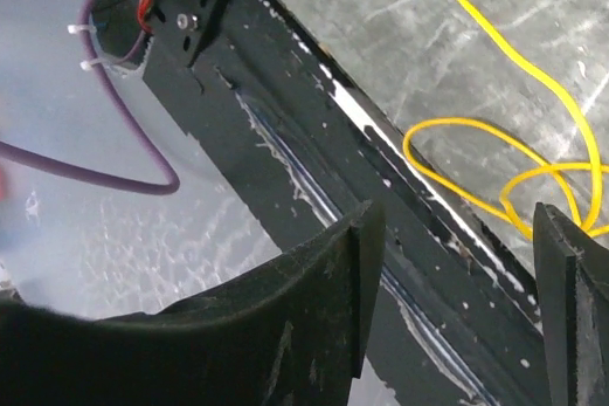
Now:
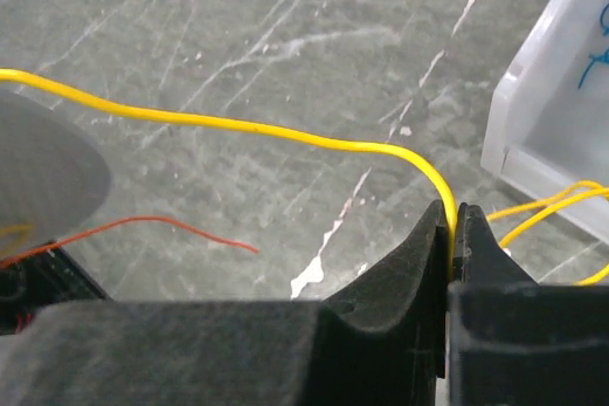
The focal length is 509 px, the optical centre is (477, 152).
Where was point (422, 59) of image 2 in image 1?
out of view
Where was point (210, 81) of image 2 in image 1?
out of view
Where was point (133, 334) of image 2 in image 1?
on the gripper
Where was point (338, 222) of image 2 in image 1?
out of view
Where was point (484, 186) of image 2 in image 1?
out of view
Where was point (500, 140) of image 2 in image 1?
out of view
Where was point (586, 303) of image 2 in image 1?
on the gripper
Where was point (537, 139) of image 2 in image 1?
out of view
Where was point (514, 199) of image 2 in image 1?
out of view
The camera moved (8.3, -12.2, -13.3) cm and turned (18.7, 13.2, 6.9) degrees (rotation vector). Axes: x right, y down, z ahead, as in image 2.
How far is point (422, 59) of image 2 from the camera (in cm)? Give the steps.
Match in image 1: out of view, so can't triangulate
Depth by eye ≈ 37.2 cm
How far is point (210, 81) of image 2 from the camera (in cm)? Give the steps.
Match in image 1: out of view, so can't triangulate
Depth by eye ≈ 42.2 cm
